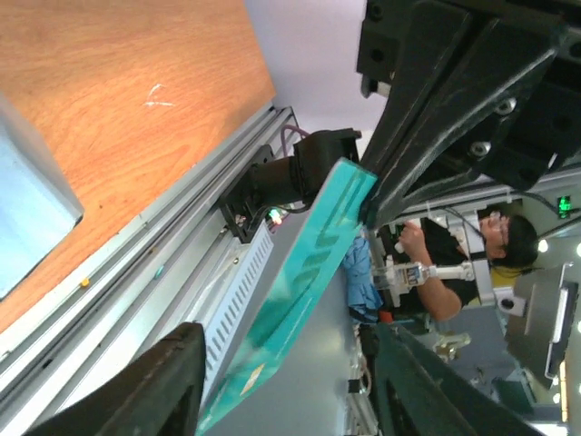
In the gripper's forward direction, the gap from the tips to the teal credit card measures 0.9in.
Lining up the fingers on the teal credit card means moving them 0.5in right and 0.9in up.
